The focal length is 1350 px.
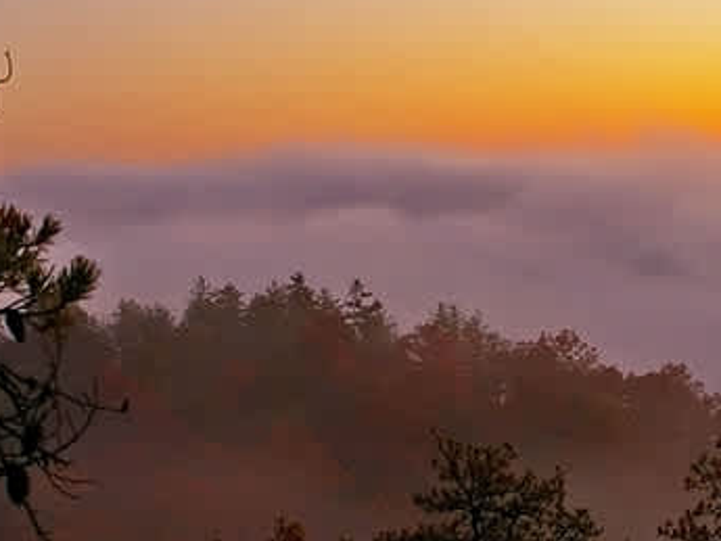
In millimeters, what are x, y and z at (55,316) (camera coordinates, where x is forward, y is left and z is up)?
(5455, 1182, -184)

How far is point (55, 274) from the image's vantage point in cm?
557

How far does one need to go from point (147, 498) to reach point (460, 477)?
6371cm

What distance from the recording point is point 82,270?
554cm

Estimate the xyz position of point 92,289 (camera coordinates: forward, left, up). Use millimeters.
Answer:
(5543, 1054, -79)

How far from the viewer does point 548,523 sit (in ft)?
59.0

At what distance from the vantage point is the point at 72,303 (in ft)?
18.3

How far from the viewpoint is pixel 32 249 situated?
5.60 meters

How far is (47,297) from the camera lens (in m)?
5.53

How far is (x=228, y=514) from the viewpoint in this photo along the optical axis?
3078 inches

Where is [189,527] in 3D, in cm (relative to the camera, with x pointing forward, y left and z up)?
(7557, 937, -1421)

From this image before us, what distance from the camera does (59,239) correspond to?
5572mm

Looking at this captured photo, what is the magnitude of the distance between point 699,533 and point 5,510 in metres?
61.0

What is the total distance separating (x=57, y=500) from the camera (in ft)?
263

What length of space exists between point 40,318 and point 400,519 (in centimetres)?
7557
